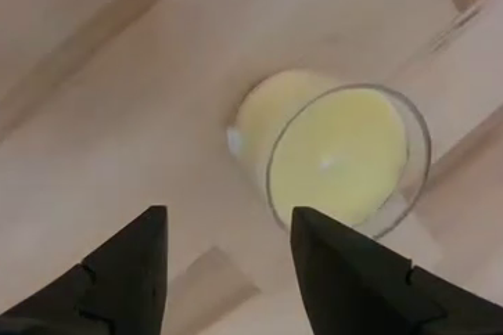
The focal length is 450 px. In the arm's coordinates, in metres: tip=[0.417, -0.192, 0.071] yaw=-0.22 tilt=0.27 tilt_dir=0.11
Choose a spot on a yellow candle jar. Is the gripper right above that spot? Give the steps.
Yellow candle jar: pixel (337, 154)
Where the gripper would land: (173, 161)
Gap right in the picture ≈ 0.039 m
Gap up in the picture ≈ 0.012 m
Picture right, in the arm's axes = (cos(yaw), sin(yaw)) = (cos(-0.22), sin(-0.22)) = (0.976, -0.218)
Picture up, in the arm's axes = (-sin(yaw), cos(yaw)) = (0.218, 0.976)
Move = gap right × picture right + gap up × picture up = 0.039 × (0.976, -0.218) + 0.012 × (0.218, 0.976) = (0.041, 0.003) m
Target = tip + move = (0.417, -0.192) + (0.041, 0.003) = (0.458, -0.189) m
Length of the move = √(0.041² + 0.003²) = 0.041 m
Lined up (within 0.02 m)? 0.041 ≥ 0.02, so no
